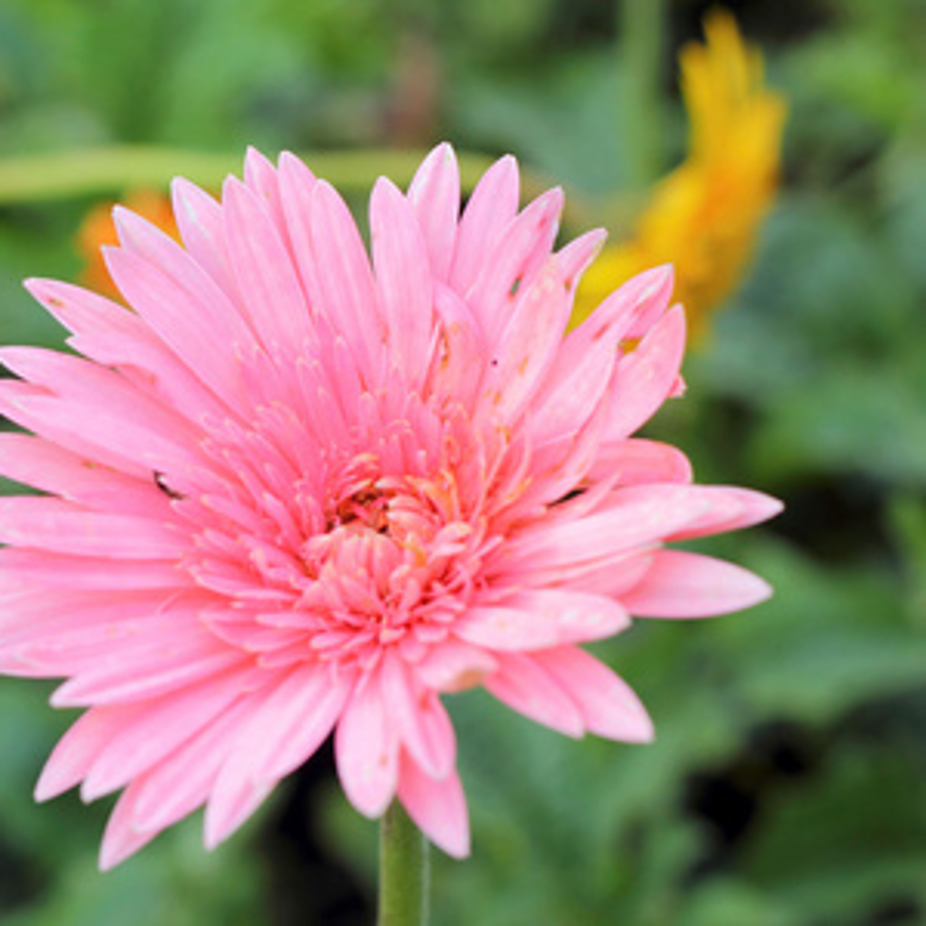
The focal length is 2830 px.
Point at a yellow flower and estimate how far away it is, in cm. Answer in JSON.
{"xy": [708, 180], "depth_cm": 50.0}
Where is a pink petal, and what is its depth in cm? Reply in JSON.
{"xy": [634, 523], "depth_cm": 29.2}
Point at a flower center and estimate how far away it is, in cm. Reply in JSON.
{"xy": [390, 554], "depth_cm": 33.4}
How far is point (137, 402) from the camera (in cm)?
32.8
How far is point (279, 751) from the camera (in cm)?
29.2
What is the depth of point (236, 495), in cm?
33.4
